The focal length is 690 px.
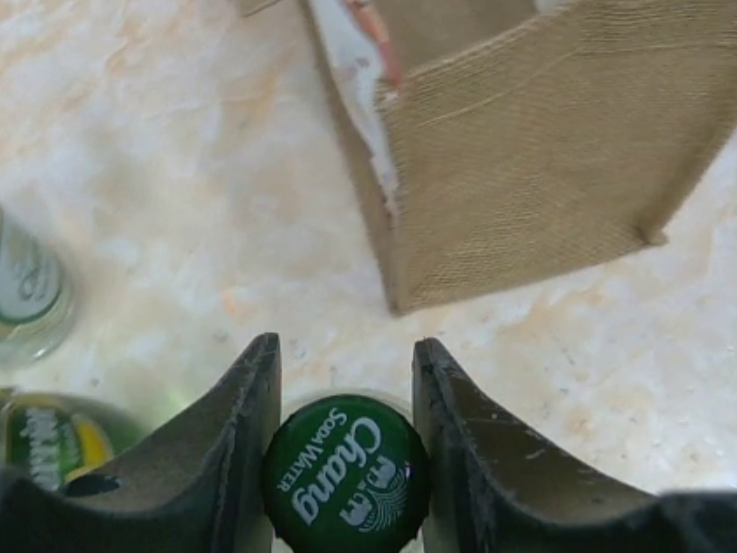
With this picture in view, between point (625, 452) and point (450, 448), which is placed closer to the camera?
point (450, 448)

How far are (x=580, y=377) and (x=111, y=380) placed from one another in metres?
0.218

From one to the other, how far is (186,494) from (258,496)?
0.043 meters

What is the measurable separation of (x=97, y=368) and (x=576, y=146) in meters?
0.240

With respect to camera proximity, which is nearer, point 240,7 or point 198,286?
point 198,286

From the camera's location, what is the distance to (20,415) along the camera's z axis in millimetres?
203

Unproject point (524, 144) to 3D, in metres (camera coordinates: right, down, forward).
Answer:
(0.054, -0.046, 0.240)

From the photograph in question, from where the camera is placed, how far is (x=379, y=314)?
327mm

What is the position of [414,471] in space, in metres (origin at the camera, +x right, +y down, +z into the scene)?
(0.007, 0.031, 0.109)

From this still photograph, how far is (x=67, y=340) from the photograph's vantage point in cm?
33.4

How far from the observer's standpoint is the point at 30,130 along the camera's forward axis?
0.387 m

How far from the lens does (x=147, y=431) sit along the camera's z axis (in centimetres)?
30.8

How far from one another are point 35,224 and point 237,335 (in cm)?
13.3

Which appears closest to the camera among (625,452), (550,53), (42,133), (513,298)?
(550,53)

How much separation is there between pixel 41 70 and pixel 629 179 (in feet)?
1.113

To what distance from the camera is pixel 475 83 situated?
0.653 ft

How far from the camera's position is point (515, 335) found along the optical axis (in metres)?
0.317

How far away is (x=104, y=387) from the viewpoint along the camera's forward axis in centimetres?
32.3

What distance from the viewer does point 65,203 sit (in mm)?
365

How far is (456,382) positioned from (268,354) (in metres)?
0.038

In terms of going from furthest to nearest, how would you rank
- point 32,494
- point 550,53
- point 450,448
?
point 550,53 → point 450,448 → point 32,494

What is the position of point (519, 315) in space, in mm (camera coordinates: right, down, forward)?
(70, 18, 321)

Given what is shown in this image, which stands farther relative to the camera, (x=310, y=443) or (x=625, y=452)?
(x=625, y=452)
